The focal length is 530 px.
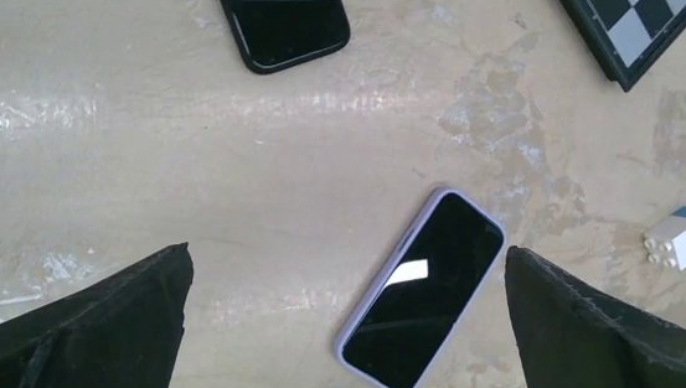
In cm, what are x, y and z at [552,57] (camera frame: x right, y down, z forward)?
(17.2, -11.2, 42.2)

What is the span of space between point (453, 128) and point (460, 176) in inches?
1.48

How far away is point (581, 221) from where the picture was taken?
1.471 feet

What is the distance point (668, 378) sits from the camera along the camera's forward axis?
6.7cm

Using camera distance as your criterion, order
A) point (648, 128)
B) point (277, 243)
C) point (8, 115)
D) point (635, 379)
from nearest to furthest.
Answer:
point (635, 379) → point (8, 115) → point (277, 243) → point (648, 128)

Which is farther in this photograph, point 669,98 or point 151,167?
point 669,98

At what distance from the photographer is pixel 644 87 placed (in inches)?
17.98

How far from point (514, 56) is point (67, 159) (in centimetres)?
32.2

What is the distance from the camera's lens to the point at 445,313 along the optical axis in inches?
15.78

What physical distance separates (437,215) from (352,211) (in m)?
0.063

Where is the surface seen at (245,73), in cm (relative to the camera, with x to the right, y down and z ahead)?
(-6.3, -7.8, 34.7)

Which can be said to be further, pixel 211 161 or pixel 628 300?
pixel 628 300

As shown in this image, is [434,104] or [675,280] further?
[675,280]

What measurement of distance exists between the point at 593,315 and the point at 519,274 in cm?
4.1

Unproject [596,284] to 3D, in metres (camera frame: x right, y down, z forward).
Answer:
(0.225, 0.080, 0.461)

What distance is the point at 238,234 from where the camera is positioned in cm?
35.7

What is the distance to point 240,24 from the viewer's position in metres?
0.332

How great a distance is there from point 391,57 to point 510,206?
0.154 m

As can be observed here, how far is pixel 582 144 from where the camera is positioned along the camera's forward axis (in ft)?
1.444

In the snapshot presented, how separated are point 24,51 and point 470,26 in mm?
295

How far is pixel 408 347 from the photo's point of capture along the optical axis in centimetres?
39.4

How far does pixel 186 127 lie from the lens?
340 millimetres

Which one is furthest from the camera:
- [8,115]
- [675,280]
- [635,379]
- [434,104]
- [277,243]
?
[675,280]
